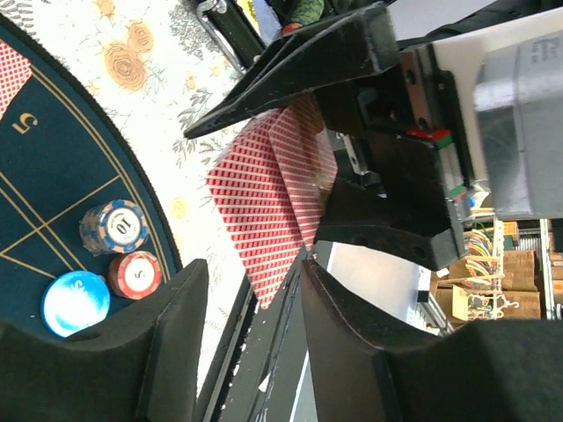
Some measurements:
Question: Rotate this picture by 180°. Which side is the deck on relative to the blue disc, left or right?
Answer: left

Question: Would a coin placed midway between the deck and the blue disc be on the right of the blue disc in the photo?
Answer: yes

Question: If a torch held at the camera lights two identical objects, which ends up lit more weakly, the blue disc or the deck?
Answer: the blue disc

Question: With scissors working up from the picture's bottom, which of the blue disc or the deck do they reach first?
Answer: the blue disc

